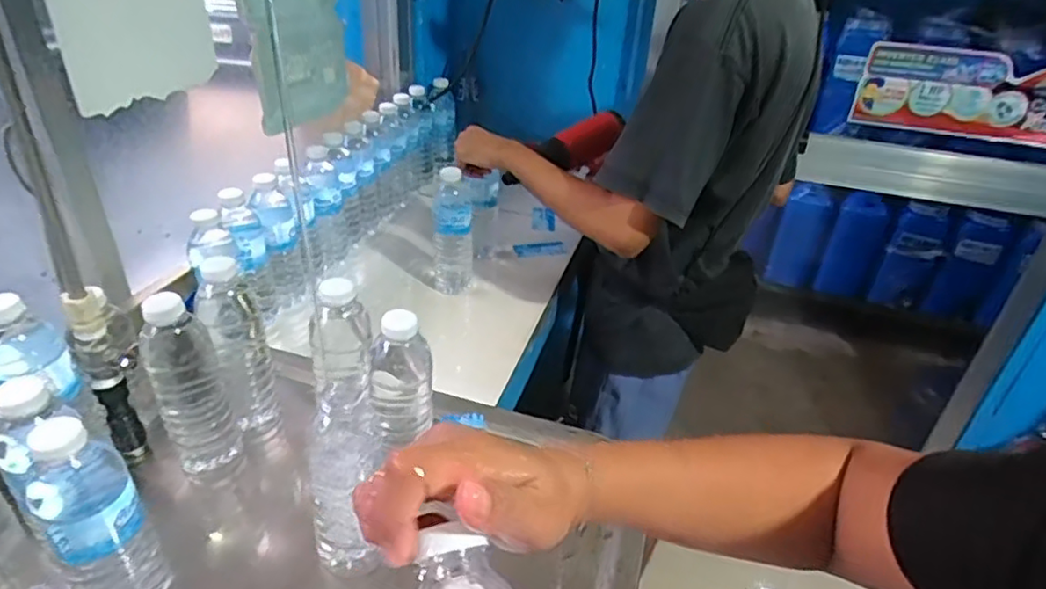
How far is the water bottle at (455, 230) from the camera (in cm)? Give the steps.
Edge pixels: (452, 165), (452, 294)
True span ≈ 20.0 cm
Apparent span = 294 − 165 = 129 px
Focal length ≈ 620 px
Depth = focal length × true span ÷ apparent span = 620 × 20.0 ÷ 129 = 96.1 cm
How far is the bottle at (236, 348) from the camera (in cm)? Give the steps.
Edge pixels: (204, 258), (274, 434)
True span ≈ 19.9 cm
Apparent span = √((274 − 204)² + (434 − 258)²) = 189 px
Depth = focal length × true span ÷ apparent span = 620 × 19.9 ÷ 189 = 65.3 cm
